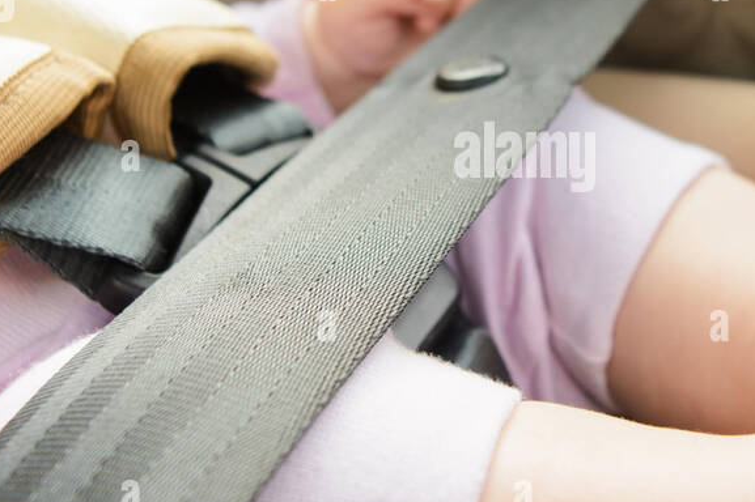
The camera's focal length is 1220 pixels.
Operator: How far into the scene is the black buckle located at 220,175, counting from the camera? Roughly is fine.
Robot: around 284 millimeters
